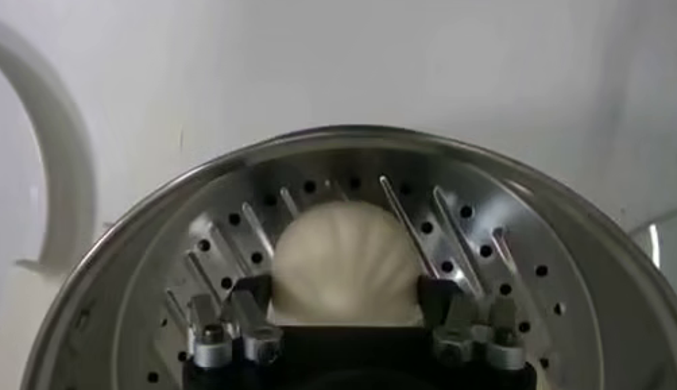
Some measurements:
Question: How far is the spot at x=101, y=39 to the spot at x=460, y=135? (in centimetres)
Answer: approximately 32cm

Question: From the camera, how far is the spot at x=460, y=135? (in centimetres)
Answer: approximately 38cm

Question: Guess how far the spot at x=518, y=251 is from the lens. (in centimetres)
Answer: approximately 25cm

